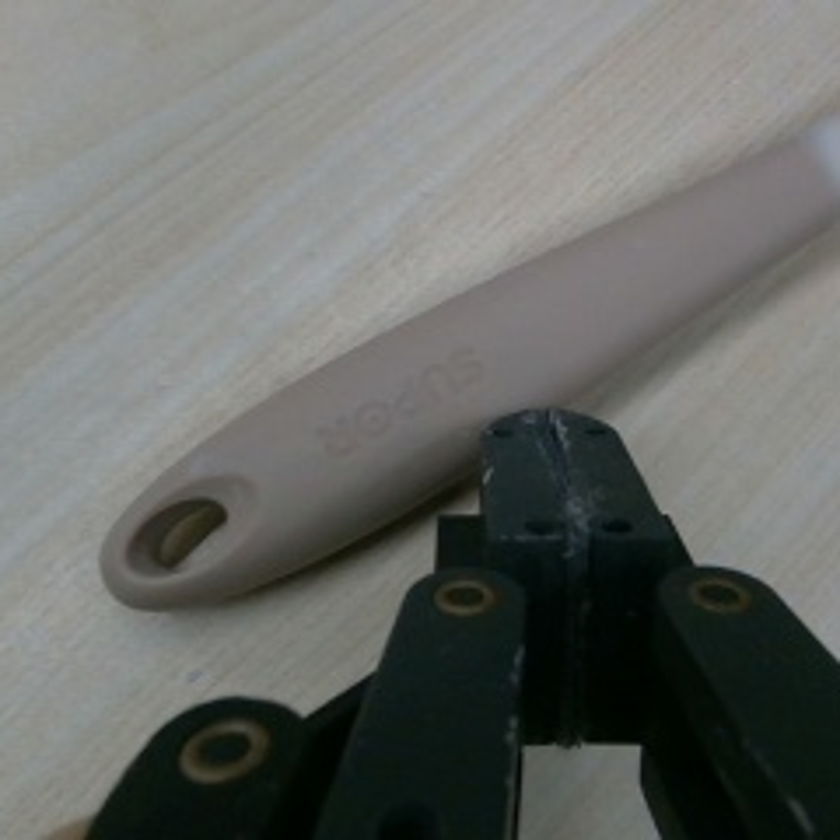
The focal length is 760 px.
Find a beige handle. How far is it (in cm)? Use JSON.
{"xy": [330, 460], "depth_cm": 10.9}
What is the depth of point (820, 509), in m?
0.127
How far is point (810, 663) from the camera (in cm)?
6.1
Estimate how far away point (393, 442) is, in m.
0.111
